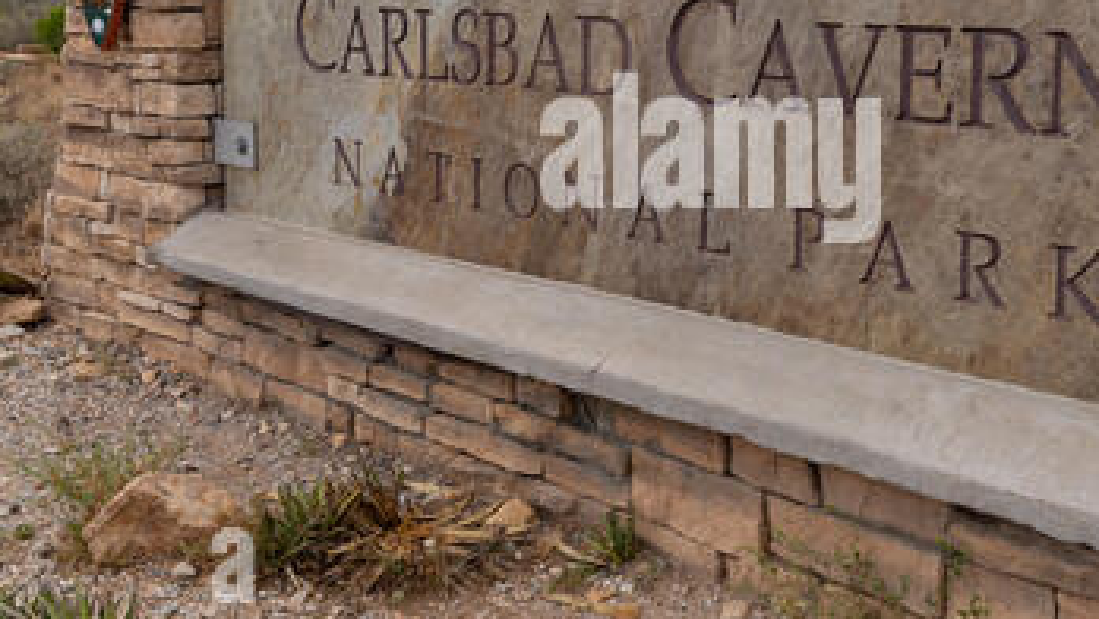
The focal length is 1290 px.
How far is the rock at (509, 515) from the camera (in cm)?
364.5
